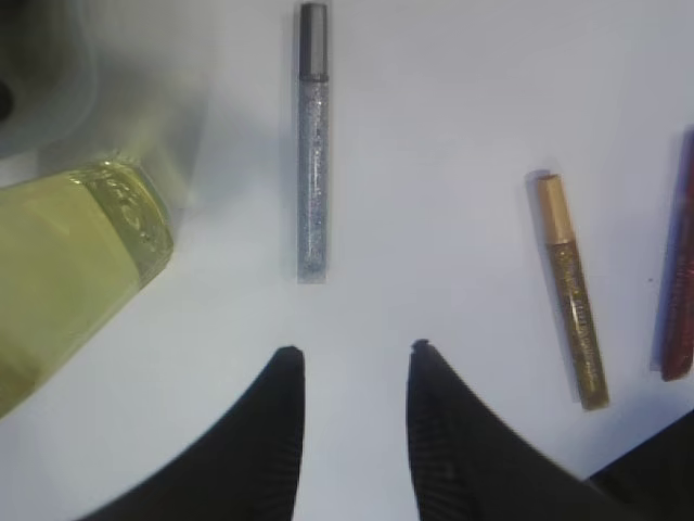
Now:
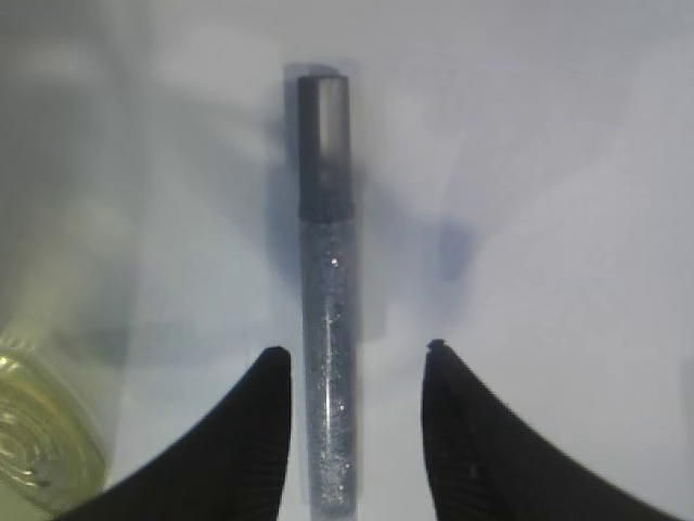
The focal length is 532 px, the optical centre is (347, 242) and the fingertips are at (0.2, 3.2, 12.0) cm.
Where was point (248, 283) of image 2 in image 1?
[266, 123]
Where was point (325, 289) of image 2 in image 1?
[312, 120]
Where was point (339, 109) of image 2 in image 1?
[322, 24]
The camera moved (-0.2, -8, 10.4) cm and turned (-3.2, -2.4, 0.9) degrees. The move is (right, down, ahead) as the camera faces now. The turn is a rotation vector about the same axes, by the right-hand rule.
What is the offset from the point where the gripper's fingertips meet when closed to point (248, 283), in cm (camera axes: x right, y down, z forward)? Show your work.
Match in image 1: (266, 123)
Lens distortion: small
With the camera's turn undone = (266, 123) rotated by (3.2, 2.4, -0.9) degrees = (286, 93)
Disparity in y = 93 − 283 = -190 px
Pixels from centre = 93 − 242 = -149 px
Depth = (focal length × move down − pixels from centre × move ahead) / disparity = (532 × (-8) − (-149) × 10.4) / (-190) = (-4256 − (-1549.6)) / (-190) = -2706.4 / (-190) = 14.2 cm
Right of the camera = (x − centre x) × depth / focal length = (248 − 347) × 14.2 / 532 = -2.6 cm
Down from the camera = (y − centre y) × depth / focal length = (283 − 242) × 14.2 / 532 = 1.1 cm
From the fingertips = (right, down, depth) − fingertips = (-2.6, 1.1, 14.2) − (0.2, 3.2, 12.0) = (-2.8, -2.1, 2.2) cm
If I closed now, would that point be between the fingertips? no
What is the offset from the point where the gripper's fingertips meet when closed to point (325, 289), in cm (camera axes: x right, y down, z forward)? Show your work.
Match in image 1: (312, 120)
Lens distortion: small
With the camera's turn undone = (312, 120) rotated by (3.2, 2.4, -0.9) degrees = (332, 89)
Disparity in y = 89 − 289 = -200 px
Pixels from centre = 89 − 242 = -153 px
Depth = (focal length × move down − pixels from centre × move ahead) / disparity = (532 × (-8) − (-153) × 10.4) / (-200) = (-4256 − (-1591.2)) / (-200) = -2664.8 / (-200) = 13.3 cm
Right of the camera = (x − centre x) × depth / focal length = (325 − 347) × 13.3 / 532 = -0.6 cm
Down from the camera = (y − centre y) × depth / focal length = (289 − 242) × 13.3 / 532 = 1.2 cm
From the fingertips = (right, down, depth) − fingertips = (-0.6, 1.2, 13.3) − (0.2, 3.2, 12.0) = (-0.8, -2.0, 1.3) cm
If I closed now, would that point be between the fingertips? no
